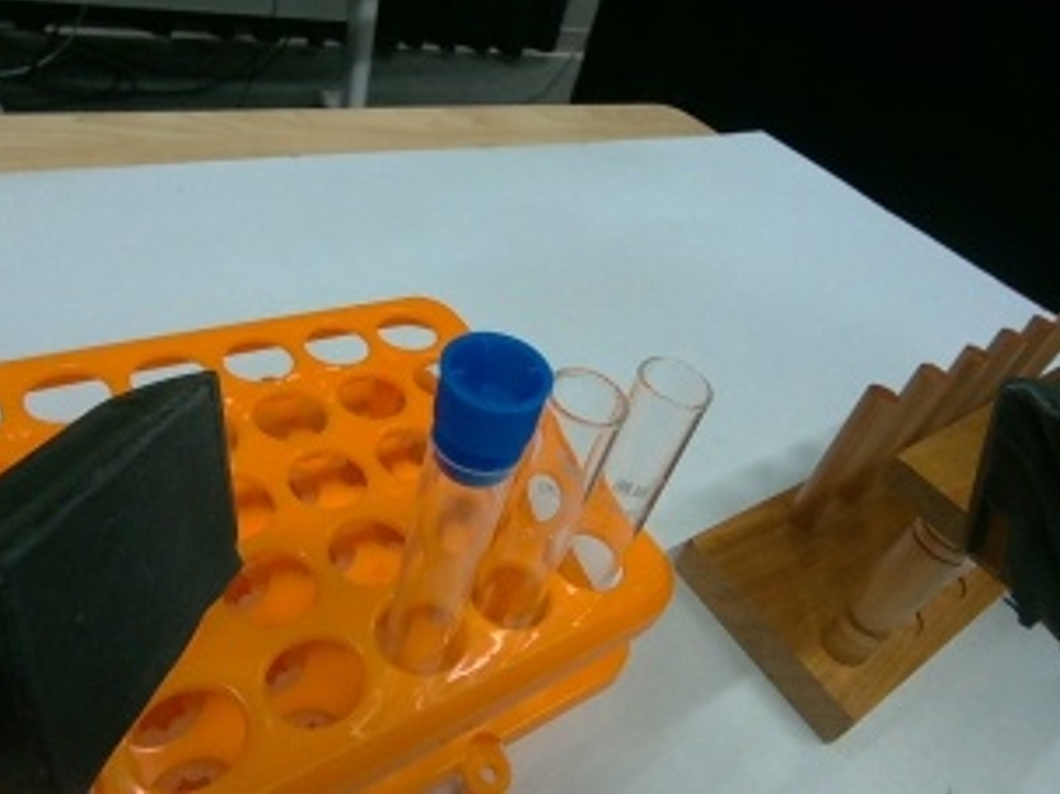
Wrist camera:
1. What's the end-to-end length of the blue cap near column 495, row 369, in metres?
roughly 0.022 m
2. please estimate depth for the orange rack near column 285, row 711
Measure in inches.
roughly 5.5 in
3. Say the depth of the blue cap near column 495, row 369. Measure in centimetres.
roughly 11.2 cm
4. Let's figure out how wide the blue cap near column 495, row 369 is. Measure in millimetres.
roughly 14 mm
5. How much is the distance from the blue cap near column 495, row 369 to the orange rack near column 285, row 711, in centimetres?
roughly 7.9 cm
